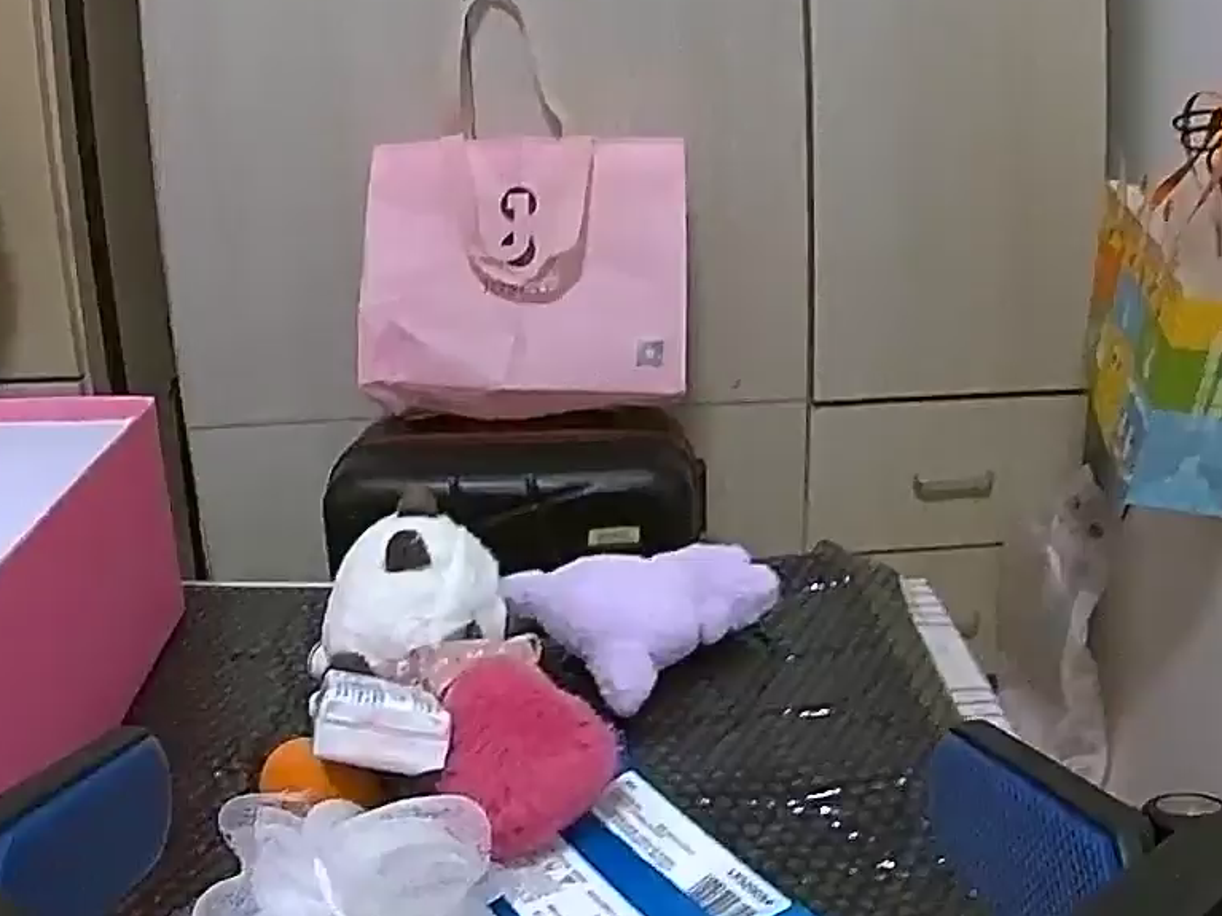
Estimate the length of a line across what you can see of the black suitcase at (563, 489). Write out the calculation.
Real size ≈ 36.1 cm
Opposite edges: (324, 499), (705, 484)
Size in the image = √((705 - 324)² + (499 - 484)²) = 381 px
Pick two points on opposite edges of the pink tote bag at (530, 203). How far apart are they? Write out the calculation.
Real size ≈ 31.3 cm
Opposite edges: (367, 203), (685, 203)
Size in the image = 685 - 367 = 318 px
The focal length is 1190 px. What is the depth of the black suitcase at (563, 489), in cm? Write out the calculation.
Depth = focal length × real size / size in the image = 1190 × 36.1 / 381 = 112.8 cm
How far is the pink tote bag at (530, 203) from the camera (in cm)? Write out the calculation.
Depth = focal length × real size / size in the image = 1190 × 31.3 / 318 = 117.1 cm
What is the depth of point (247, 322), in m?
1.268
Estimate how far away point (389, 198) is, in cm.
115.1
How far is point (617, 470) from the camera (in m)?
1.106
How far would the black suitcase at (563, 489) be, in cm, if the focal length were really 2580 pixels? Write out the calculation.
Depth = focal length × real size / size in the image = 2580 × 36.1 / 381 = 244.5 cm
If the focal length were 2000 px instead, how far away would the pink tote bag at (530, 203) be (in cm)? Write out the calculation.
Depth = focal length × real size / size in the image = 2000 × 31.3 / 318 = 196.9 cm
